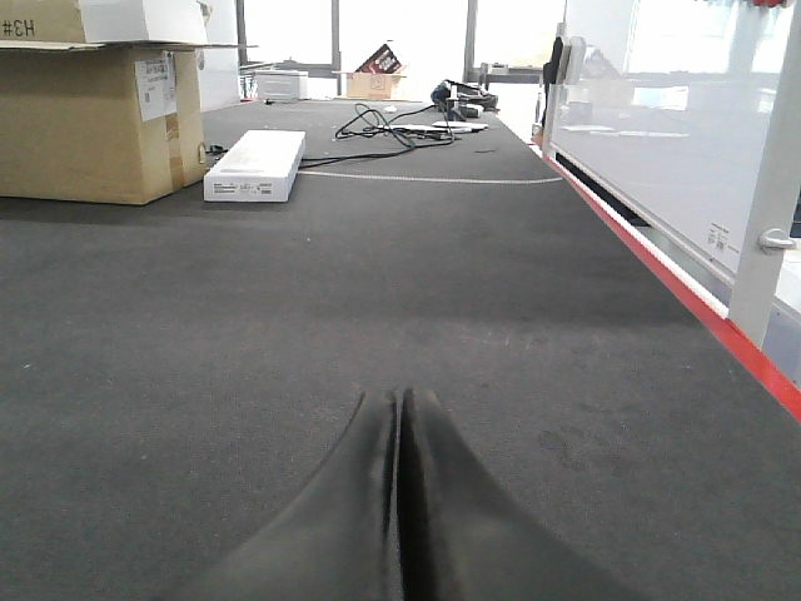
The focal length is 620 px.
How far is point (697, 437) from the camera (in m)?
0.437
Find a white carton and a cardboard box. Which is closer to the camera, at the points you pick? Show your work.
White carton: at (257, 172), depth: about 107.5 cm
Cardboard box: at (102, 125), depth: about 95.7 cm
Compare the depths: 95.7 < 107.5
Closer: cardboard box
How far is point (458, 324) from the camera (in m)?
0.608
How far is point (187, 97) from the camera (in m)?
1.110
